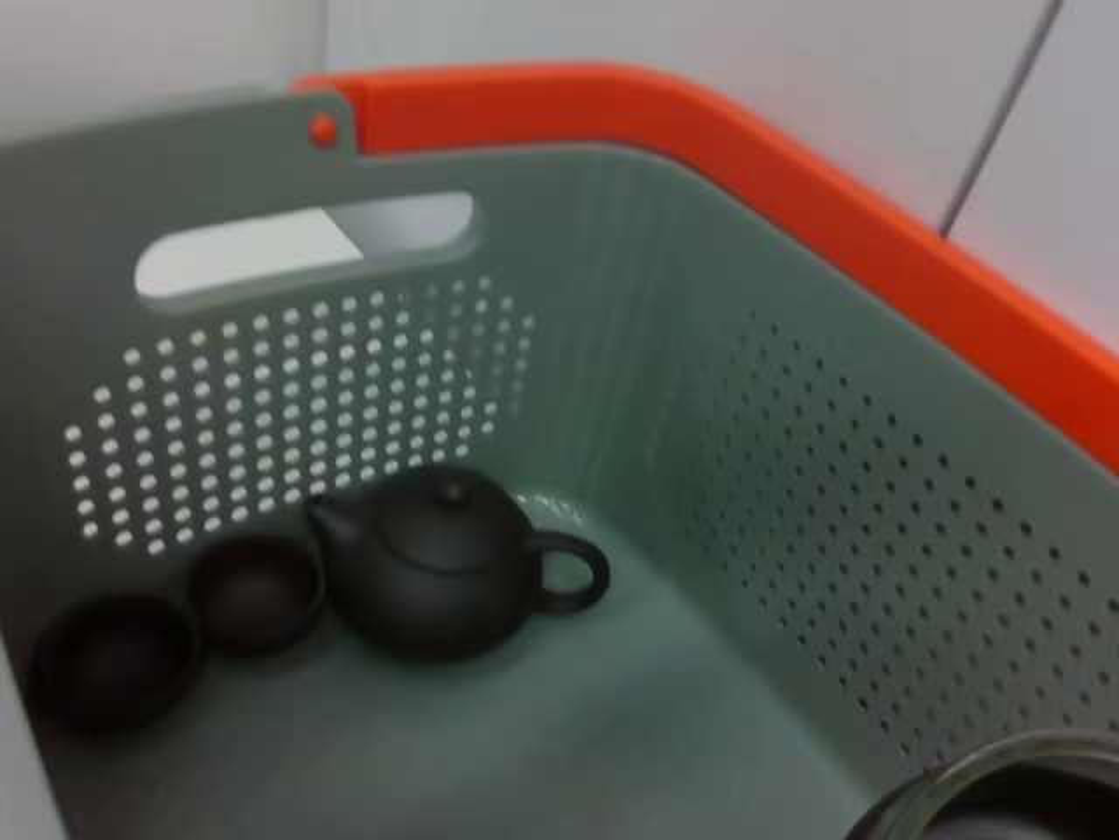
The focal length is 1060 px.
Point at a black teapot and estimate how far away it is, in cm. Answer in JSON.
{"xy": [432, 559], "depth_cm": 36.4}
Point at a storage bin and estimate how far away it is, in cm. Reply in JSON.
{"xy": [833, 450], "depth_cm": 34.6}
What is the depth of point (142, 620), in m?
0.36
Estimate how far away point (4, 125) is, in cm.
26.1
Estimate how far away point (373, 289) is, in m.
0.36
